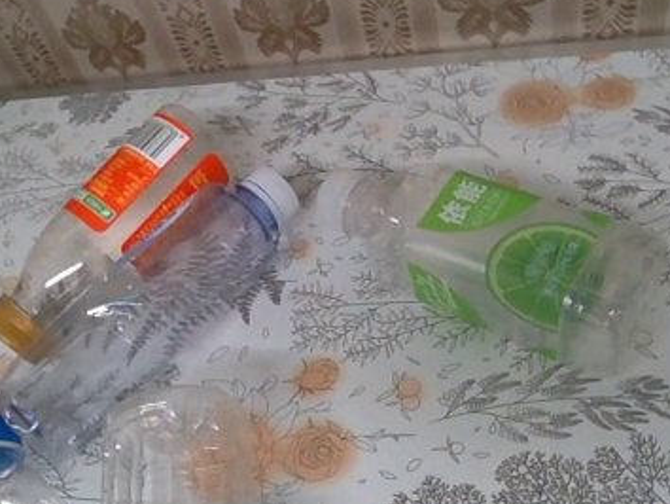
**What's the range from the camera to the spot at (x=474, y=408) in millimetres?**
around 335 millimetres

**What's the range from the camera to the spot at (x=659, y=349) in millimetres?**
around 335 millimetres

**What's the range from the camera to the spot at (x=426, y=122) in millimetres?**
around 452 millimetres

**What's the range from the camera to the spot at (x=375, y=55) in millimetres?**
around 528 millimetres

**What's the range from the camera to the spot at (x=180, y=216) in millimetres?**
around 378 millimetres

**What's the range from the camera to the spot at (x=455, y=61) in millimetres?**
around 485 millimetres

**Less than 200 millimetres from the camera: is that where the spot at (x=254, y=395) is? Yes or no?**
no

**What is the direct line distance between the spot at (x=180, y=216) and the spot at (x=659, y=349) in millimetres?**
around 236 millimetres

